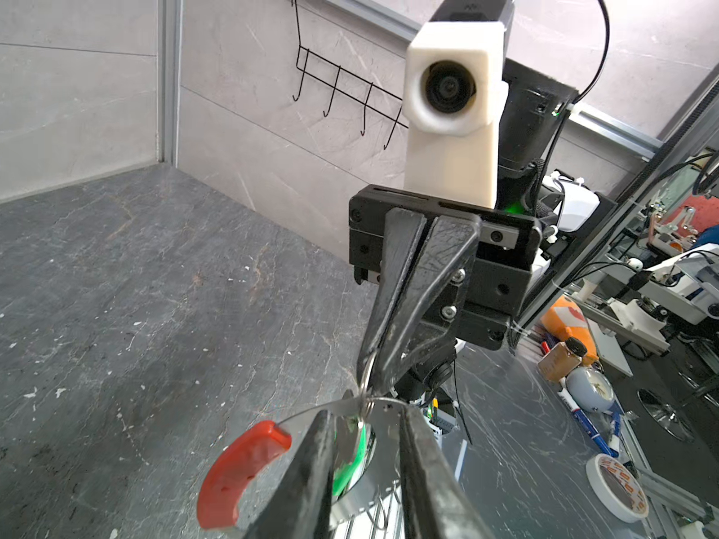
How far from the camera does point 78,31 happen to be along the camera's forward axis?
1.772ft

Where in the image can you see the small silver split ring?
[366, 405]

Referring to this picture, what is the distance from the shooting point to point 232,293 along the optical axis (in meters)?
0.567

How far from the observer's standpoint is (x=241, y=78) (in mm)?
697

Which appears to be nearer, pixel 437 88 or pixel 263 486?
pixel 437 88

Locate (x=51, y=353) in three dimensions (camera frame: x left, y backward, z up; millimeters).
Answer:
(388, -398, -98)

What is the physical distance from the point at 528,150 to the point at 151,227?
67.6 cm

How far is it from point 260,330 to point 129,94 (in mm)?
596

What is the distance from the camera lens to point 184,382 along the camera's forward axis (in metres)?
0.429

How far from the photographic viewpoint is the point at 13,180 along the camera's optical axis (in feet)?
1.827

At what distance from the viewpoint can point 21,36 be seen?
1.572ft

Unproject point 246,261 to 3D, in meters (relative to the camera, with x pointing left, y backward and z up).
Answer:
(0.235, -0.642, 0.019)

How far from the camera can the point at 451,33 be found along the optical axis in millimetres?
102

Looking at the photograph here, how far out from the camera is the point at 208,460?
377mm

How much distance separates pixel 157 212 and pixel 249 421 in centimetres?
47.4

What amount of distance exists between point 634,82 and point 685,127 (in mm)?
107

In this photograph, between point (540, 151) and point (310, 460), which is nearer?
point (310, 460)
